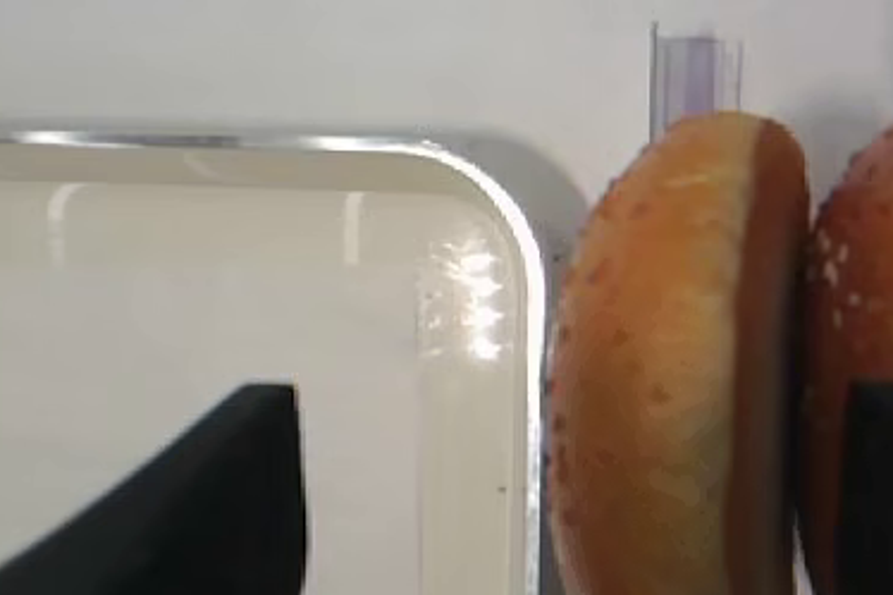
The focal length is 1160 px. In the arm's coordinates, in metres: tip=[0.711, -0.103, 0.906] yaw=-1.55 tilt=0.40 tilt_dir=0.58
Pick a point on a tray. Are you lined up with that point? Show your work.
Tray: pixel (32, 304)
Where the gripper would land: (589, 436)
Offset right in the image: about -0.149 m
Offset up in the image: about -0.002 m
Image right, in the arm's axes = (cos(yaw), sin(yaw)) = (cos(-1.55), sin(-1.55)) = (0.021, -1.000)
Image up, in the arm's axes = (-sin(yaw), cos(yaw)) = (1.000, 0.021)
Move = offset right * image right + offset up * image up = -0.149 * (0.021, -1.000) + (-0.002) * (1.000, 0.021) = (-0.005, 0.149) m
New position = tip + move = (0.711, -0.103) + (-0.005, 0.149) = (0.706, 0.046) m
Length of the move = sqrt((-0.005)^2 + 0.149^2) = 0.149 m
Lined up (within 0.02 m)? 0.149 >= 0.02, so no
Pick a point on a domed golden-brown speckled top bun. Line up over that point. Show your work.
Domed golden-brown speckled top bun: pixel (679, 299)
Where the gripper would land: (589, 436)
Offset right in the image: about 0.010 m
Offset up in the image: about 0.016 m
Image right, in the arm's axes = (cos(yaw), sin(yaw)) = (cos(-1.55), sin(-1.55)) = (0.021, -1.000)
Image up, in the arm's axes = (-sin(yaw), cos(yaw)) = (1.000, 0.021)
Move = offset right * image right + offset up * image up = 0.010 * (0.021, -1.000) + 0.016 * (1.000, 0.021) = (0.016, -0.010) m
New position = tip + move = (0.711, -0.103) + (0.016, -0.010) = (0.727, -0.113) m
Length of the move = sqrt(0.016^2 + (-0.010)^2) = 0.019 m
Lined up before the move (within 0.02 m)? 0.019 < 0.02, so yes
